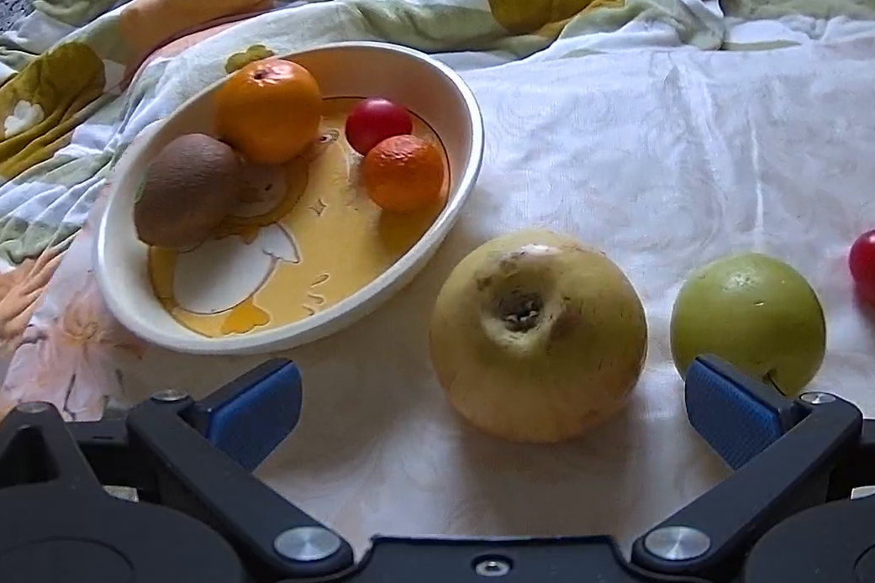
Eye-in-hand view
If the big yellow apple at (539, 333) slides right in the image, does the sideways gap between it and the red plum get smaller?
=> No.
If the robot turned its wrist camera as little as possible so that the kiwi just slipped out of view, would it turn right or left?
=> Right.
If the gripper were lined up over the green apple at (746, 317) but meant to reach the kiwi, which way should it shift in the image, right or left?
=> Left.
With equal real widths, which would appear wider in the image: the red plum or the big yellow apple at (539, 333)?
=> The big yellow apple.
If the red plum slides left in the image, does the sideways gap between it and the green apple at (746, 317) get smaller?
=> No.
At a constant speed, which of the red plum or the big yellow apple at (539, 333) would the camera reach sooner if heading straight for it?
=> The big yellow apple.
